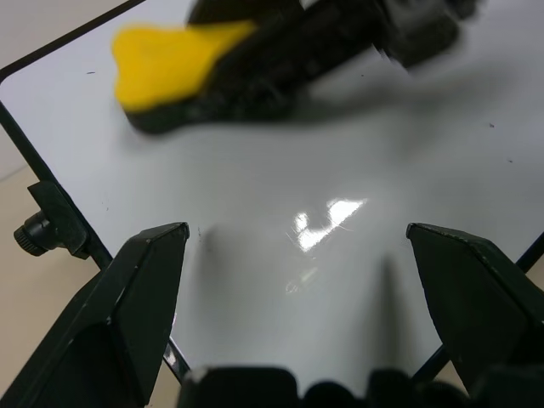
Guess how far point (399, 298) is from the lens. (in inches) The estimated depth of point (399, 298) from the camera is 4.4 in.
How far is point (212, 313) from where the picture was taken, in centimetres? Point (212, 313) lies at roughly 11.0 cm from the camera.
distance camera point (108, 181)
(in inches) The depth of point (108, 181) is 5.0 in.
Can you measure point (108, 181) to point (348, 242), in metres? The actual distance between point (108, 181) and point (348, 242) is close to 0.092 m.
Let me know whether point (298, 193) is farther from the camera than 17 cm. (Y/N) N.
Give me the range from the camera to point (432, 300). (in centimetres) The range from the camera to point (432, 300) is 9.0 cm.
